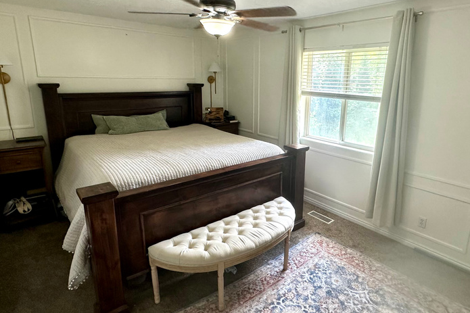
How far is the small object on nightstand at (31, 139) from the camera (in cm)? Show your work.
Edge pixels: (14, 140), (43, 138)
Physical span: about 32.4 cm
Apparent span = sqrt((43 - 14)^2 + (140 - 138)^2) = 29 px
Focal length: about 280 px
Distance = focal length * physical span / apparent span = 280 * 32.4 / 29 = 312.8 cm
